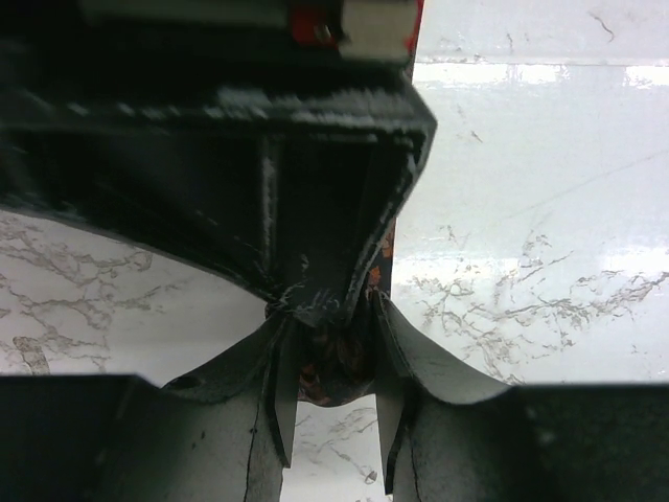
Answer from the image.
Is it the surface at (610, 99) or the surface at (92, 182) that's farther from the camera? the surface at (610, 99)
Is it the surface at (336, 192) or the surface at (91, 370) that's farther from the camera? the surface at (91, 370)
Is it the surface at (602, 114) or the surface at (383, 368) that's farther from the camera? the surface at (602, 114)
Estimate the real-world distance between the surface at (383, 368) and the surface at (602, 114). No need to be exact. 13 centimeters
dist the surface at (91, 370) to the surface at (246, 166)? No need to be exact. 14 centimeters
How far from the surface at (610, 99) is the surface at (92, 182)? No need to be exact. 18 centimeters
Camera-to-surface at (246, 166) range? No need to be exact. 7 centimeters
